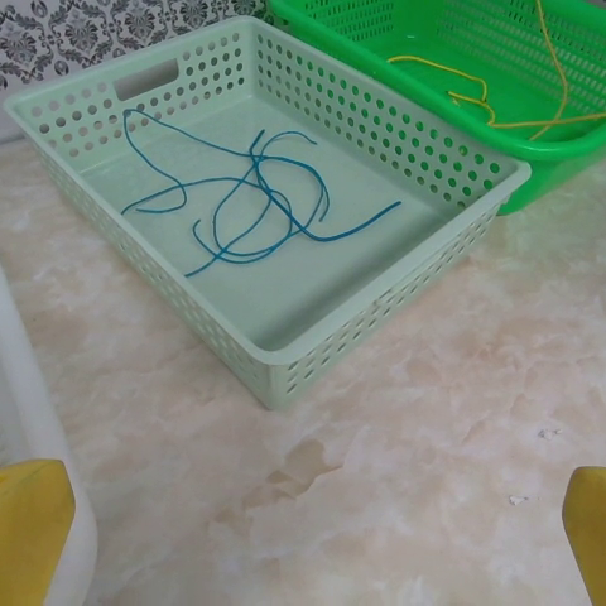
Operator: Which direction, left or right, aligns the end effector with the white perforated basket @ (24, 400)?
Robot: Pretty sure it's left.
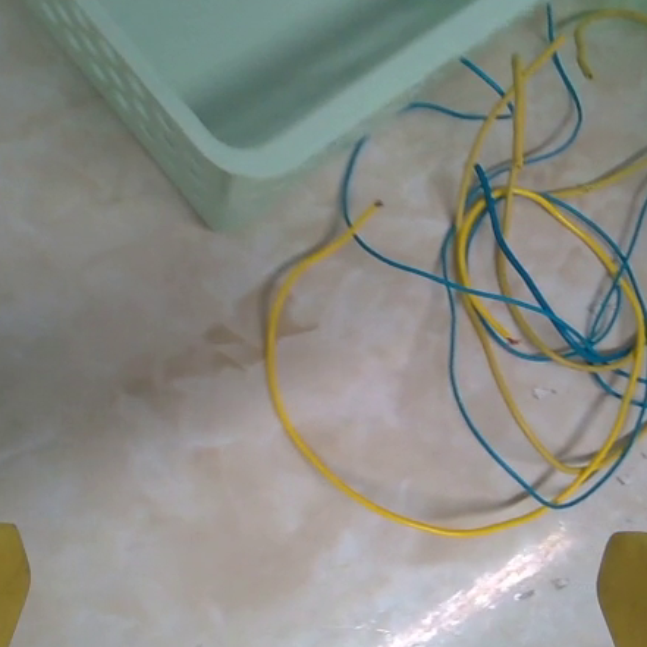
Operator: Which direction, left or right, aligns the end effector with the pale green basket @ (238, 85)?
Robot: Pretty sure it's left.
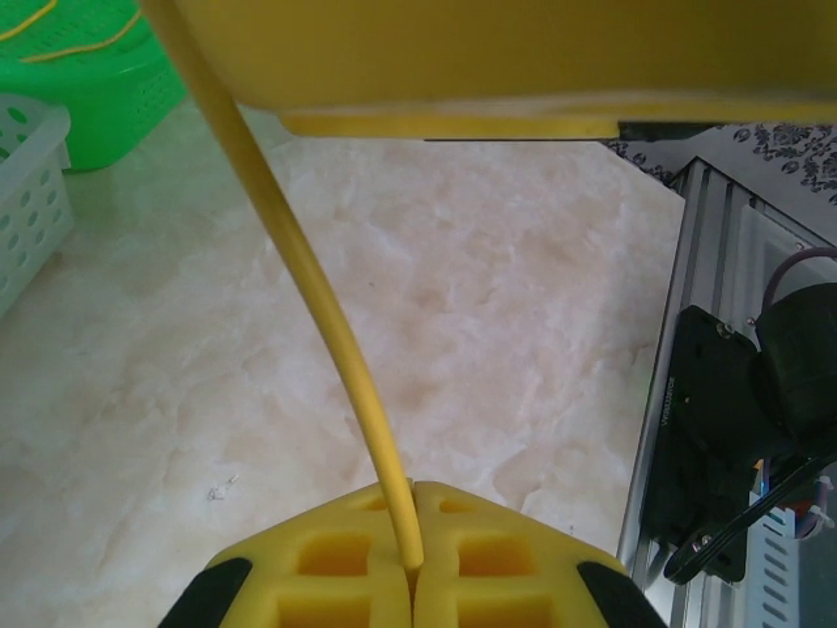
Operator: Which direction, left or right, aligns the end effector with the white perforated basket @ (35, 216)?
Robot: Pretty sure it's left.
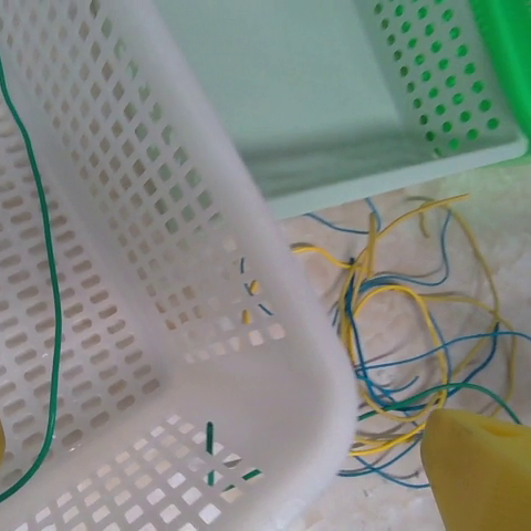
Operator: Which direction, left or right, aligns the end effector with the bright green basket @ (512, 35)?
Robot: Pretty sure it's right.
